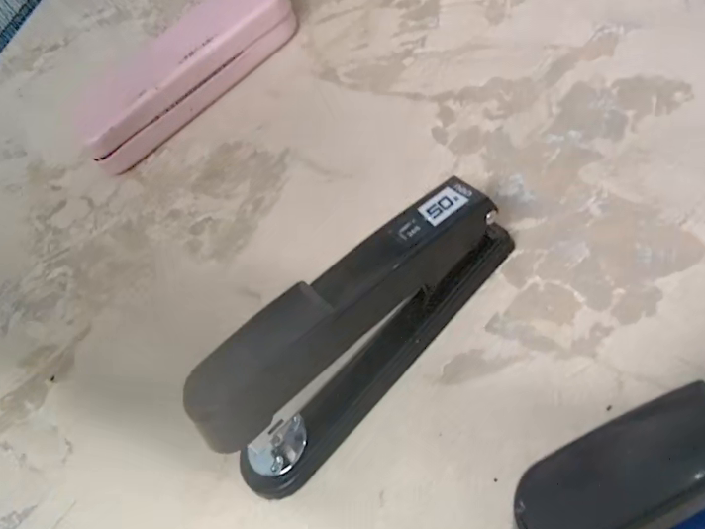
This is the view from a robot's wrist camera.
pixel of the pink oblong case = (188, 71)
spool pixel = not found
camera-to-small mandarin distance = small mandarin not visible
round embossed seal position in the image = round embossed seal not found
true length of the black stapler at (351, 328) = 5.6 in
